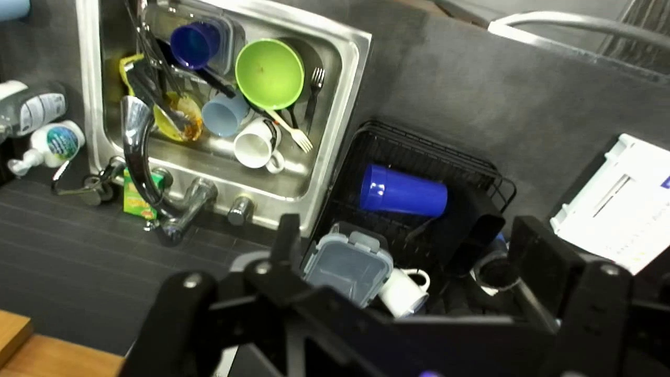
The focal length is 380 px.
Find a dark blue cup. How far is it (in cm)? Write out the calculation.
Position in the image: (399, 192)
Edges: (362, 185), (445, 206)
Size in the image = sqrt((445 - 362)**2 + (206 - 185)**2) = 86 px
Real size ~ 17.6 cm
Depth = focal length * real size / size in the image = 380 * 17.6 / 86 = 77.8 cm
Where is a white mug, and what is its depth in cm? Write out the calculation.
Position in the image: (257, 142)
Edges: (253, 120), (261, 167)
Size in the image = sqrt((261 - 253)**2 + (167 - 120)**2) = 48 px
Real size ~ 10.5 cm
Depth = focal length * real size / size in the image = 380 * 10.5 / 48 = 83.1 cm
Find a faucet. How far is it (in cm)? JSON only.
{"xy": [178, 211], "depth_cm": 82.8}
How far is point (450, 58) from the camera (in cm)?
68.7
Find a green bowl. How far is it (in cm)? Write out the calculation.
Position in the image: (268, 64)
Edges: (235, 74), (304, 74)
Size in the image = 304 - 235 = 69 px
Real size ~ 14.4 cm
Depth = focal length * real size / size in the image = 380 * 14.4 / 69 = 79.3 cm
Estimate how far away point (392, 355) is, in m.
0.07
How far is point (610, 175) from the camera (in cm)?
76.0
